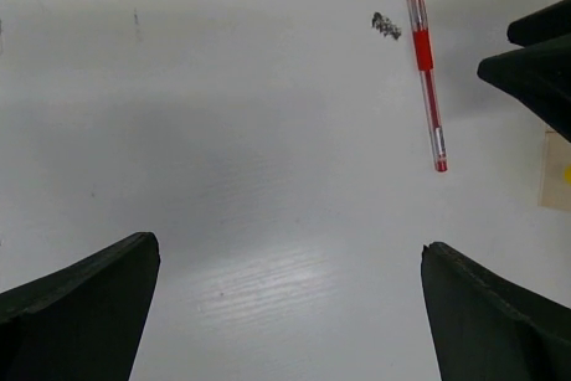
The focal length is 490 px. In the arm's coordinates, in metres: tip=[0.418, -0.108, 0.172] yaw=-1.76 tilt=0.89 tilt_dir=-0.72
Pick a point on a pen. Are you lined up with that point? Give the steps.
Pen: at (418, 15)
Where the gripper would land, going straight down: (152, 187)
Error right in the picture ≈ 0.192 m
Error up in the picture ≈ 0.115 m
Picture right, in the arm's axes = (cos(yaw), sin(yaw)) = (cos(-1.76), sin(-1.76)) = (-0.188, -0.982)
Picture up, in the arm's axes = (-sin(yaw), cos(yaw)) = (0.982, -0.188)
Move = error right * picture right + error up * picture up = 0.192 * (-0.188, -0.982) + 0.115 * (0.982, -0.188) = (0.077, -0.210) m
New position = tip + move = (0.418, -0.108) + (0.077, -0.210) = (0.495, -0.318) m
Distance to move = sqrt(0.077^2 + (-0.210)^2) = 0.224 m
Lined up (within 0.02 m)? 0.224 >= 0.02, so no
